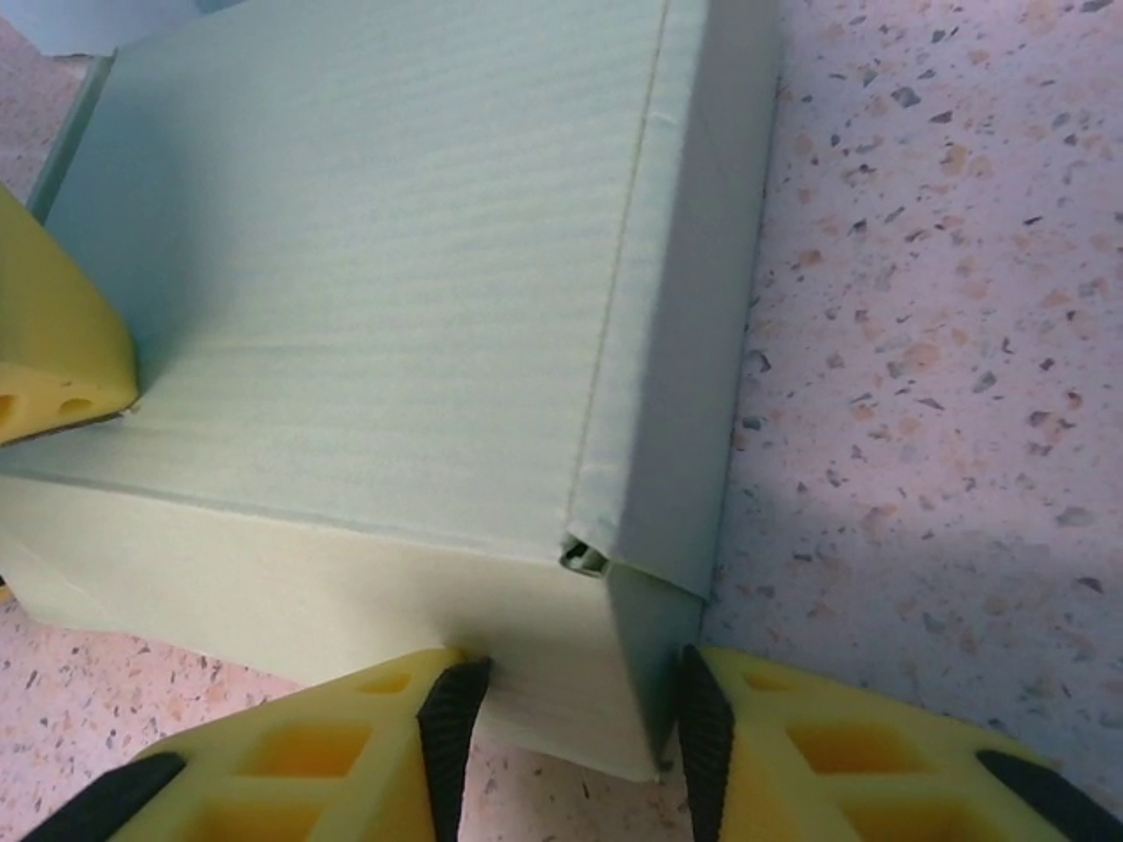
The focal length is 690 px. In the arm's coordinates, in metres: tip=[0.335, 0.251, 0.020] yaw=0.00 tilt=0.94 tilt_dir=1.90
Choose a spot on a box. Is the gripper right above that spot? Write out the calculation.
Box: pixel (418, 253)
Going straight down, the gripper lands at: (574, 683)
Offset right in the picture: about -0.010 m
Offset up in the picture: about 0.055 m
Picture right, in the arm's axes = (cos(yaw), sin(yaw)) = (cos(0.00), sin(0.00)) = (1.000, 0.000)
Picture up, in the arm's axes = (-sin(yaw), cos(yaw)) = (0.000, 1.000)
Move = offset right * picture right + offset up * picture up = -0.010 * (1.000, 0.000) + 0.055 * (0.000, 1.000) = (-0.010, 0.055) m
New position = tip + move = (0.335, 0.251) + (-0.010, 0.055) = (0.325, 0.306) m
Length of the move = sqrt((-0.010)^2 + 0.055^2) = 0.056 m
Lined up (within 0.02 m)? 0.056 >= 0.02, so no
